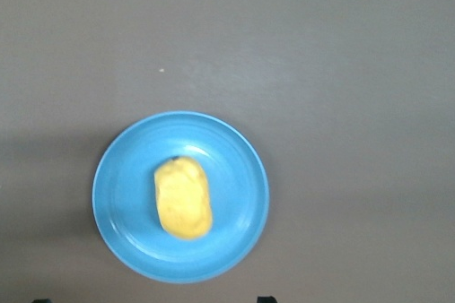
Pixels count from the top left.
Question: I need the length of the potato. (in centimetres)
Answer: 8.9 cm

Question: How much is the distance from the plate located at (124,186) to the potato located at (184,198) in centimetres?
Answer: 7.9 cm

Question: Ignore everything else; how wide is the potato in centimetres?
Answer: 5.8 cm

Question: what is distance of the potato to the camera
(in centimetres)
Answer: 36.2 cm

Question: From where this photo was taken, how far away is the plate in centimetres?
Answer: 40.0 cm

